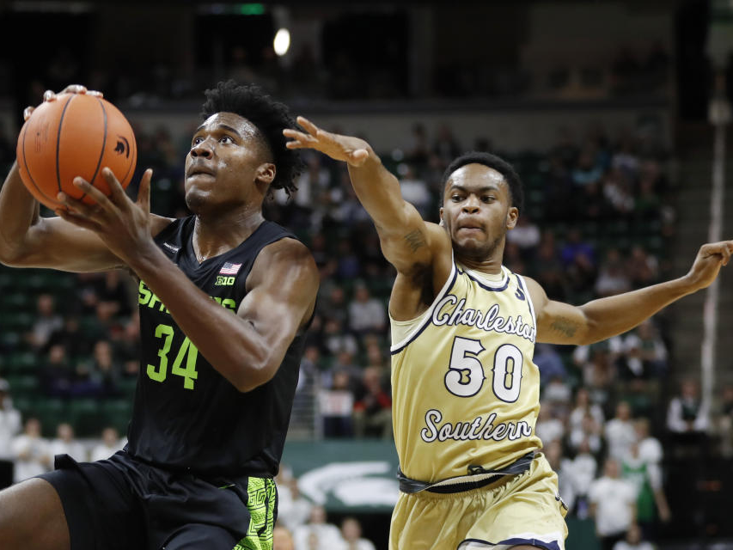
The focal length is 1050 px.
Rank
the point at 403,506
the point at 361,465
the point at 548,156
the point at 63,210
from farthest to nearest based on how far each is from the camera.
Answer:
the point at 548,156
the point at 361,465
the point at 403,506
the point at 63,210

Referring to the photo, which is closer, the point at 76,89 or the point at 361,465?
the point at 76,89

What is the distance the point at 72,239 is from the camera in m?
4.35

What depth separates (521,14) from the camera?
24877 millimetres

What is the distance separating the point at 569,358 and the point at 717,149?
8829 millimetres

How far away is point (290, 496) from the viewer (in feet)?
41.5

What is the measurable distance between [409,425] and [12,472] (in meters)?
9.32

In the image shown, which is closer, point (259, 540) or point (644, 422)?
point (259, 540)

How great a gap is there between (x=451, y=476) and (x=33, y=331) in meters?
12.1

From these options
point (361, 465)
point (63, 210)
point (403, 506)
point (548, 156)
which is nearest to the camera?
point (63, 210)

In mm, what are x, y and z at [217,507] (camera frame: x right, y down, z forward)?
(-551, 861, 3894)

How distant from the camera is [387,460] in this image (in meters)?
13.1

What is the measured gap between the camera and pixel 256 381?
11.8 ft

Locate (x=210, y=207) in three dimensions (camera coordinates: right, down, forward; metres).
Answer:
(-0.64, -0.28, 4.31)

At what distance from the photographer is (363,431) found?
14150 mm

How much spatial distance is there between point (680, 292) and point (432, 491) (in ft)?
6.01

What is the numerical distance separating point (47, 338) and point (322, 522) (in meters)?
5.84

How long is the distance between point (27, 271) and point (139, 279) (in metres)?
14.2

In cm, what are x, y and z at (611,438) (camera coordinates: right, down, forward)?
(318, 213, 1374)

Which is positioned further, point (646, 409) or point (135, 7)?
point (135, 7)

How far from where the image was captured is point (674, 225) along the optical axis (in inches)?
818

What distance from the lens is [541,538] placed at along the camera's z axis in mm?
4693

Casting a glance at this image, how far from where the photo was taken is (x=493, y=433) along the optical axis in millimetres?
5015
